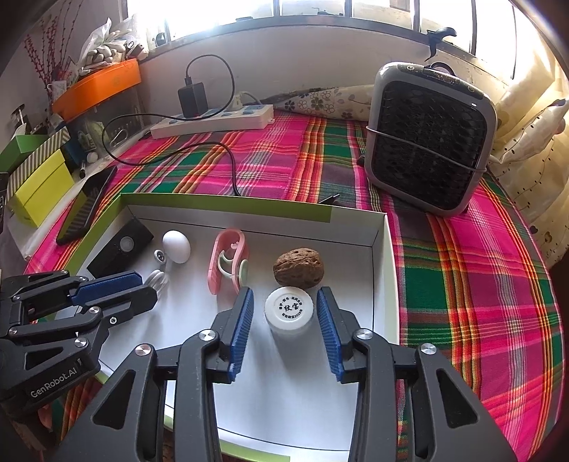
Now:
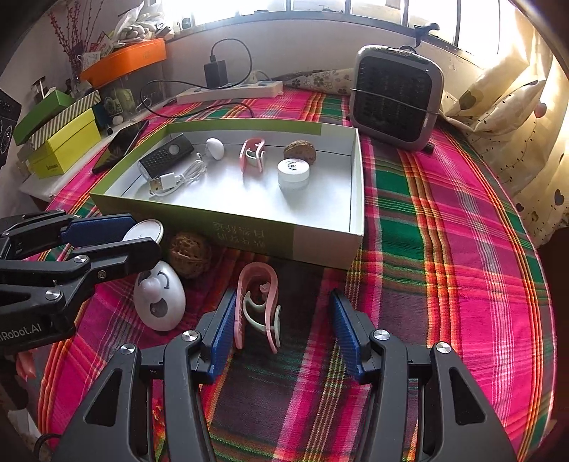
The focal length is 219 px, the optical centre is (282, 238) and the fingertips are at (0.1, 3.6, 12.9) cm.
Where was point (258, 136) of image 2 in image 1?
[237, 226]
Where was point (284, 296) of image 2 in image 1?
out of view
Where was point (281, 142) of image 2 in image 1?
[271, 229]
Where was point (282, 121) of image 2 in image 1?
[272, 198]
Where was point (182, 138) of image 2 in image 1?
[137, 224]
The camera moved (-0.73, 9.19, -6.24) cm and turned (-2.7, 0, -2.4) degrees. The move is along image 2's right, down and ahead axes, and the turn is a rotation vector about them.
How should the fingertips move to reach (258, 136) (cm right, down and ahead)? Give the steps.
Match in image 1: (237, 226)
Lens distortion: too large to triangulate
Depth ≈ 22.7 cm
Right of the camera ≈ -2.7 cm
Down from the camera ≈ -11.4 cm
Offset = (right, down, depth) - fingertips = (-2.7, -11.4, 22.7) - (0.1, 3.6, 12.9) = (-2.8, -15.0, 9.8) cm
Between the fingers? no
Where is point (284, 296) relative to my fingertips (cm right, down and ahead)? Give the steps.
Match in image 1: out of view, so can't triangulate
Depth ≈ 12.8 cm
Right of the camera = (x - centre x) · depth / focal length = (284 - 282) · 12.8 / 219 = 0.1 cm
Down from the camera = (y - centre y) · depth / focal length = (296 - 238) · 12.8 / 219 = 3.4 cm
Offset = (right, down, depth) - fingertips = (0.1, 3.4, 12.8) - (0.1, 3.6, 12.9) = (0.0, -0.2, -0.1) cm
Between the fingers? yes
